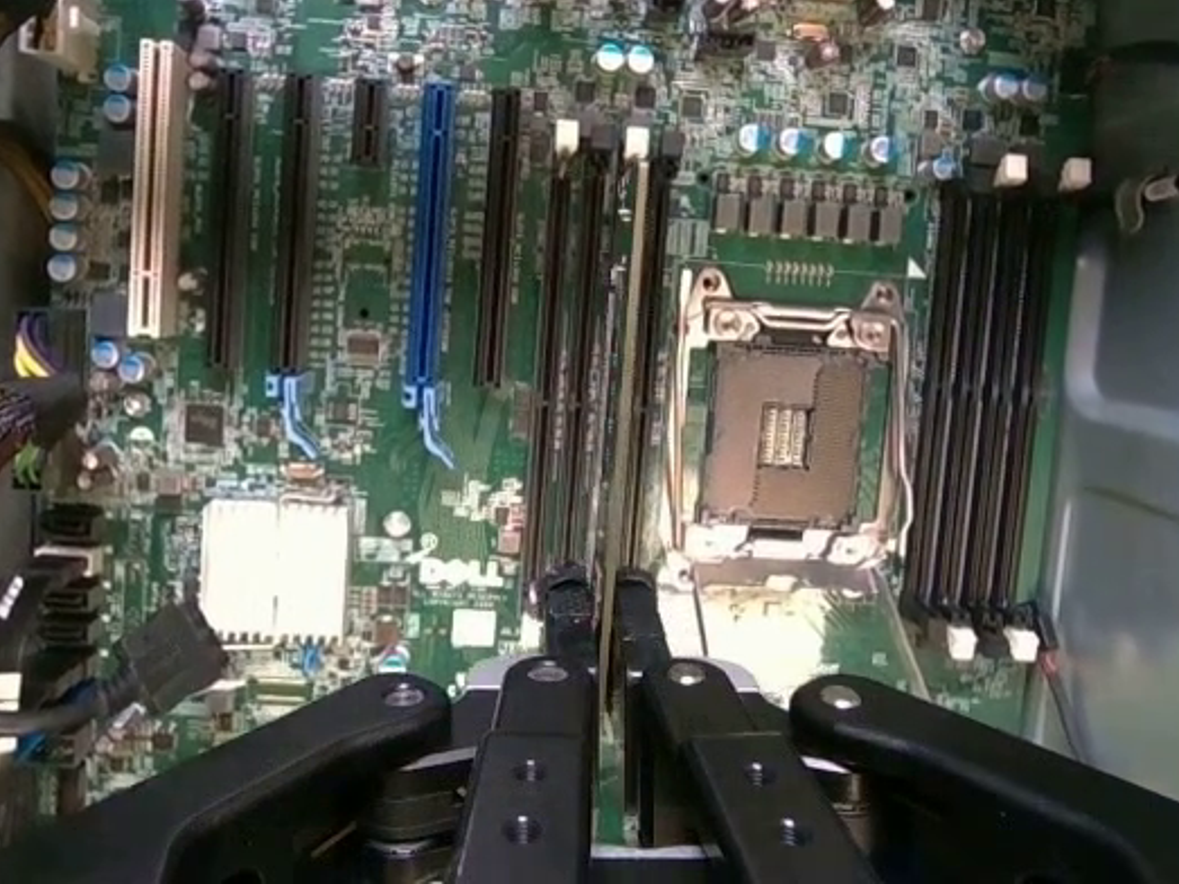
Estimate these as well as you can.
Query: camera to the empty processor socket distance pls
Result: 28.4 cm
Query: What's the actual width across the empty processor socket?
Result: 4.8 cm
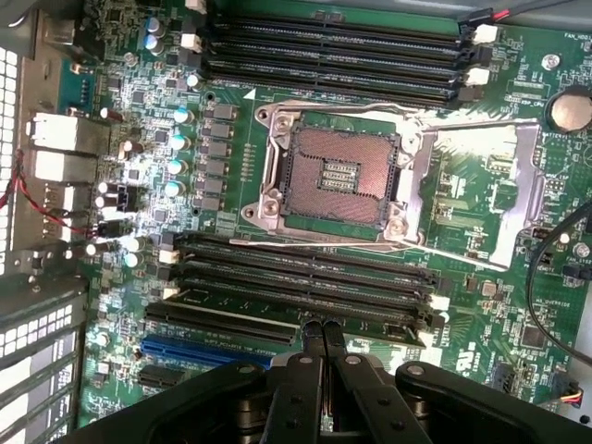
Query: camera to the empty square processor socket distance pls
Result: 20.3 cm
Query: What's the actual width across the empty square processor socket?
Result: 6.0 cm
